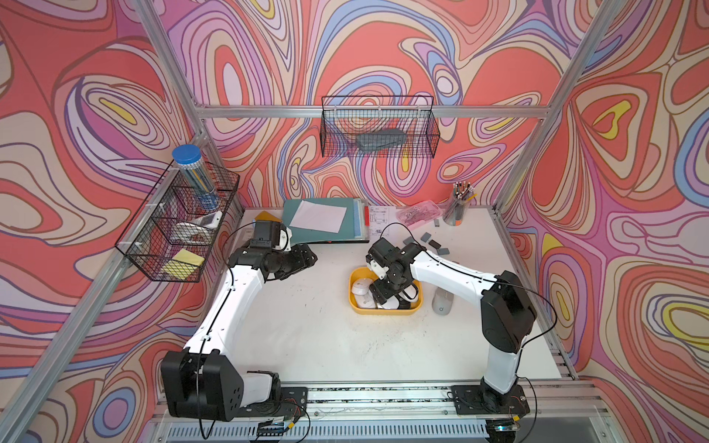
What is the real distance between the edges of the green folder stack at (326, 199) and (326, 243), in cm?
23.1
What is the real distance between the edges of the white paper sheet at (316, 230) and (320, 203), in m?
0.142
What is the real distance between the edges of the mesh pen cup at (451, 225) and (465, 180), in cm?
19.4
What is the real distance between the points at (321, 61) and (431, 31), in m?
0.329
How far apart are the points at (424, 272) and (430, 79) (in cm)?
64.2
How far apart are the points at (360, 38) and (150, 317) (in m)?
0.978
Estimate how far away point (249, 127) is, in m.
0.975
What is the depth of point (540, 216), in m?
0.986
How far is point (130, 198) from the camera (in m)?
0.670
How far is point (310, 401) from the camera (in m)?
0.761
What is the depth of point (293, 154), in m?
1.060
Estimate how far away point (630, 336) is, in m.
0.664
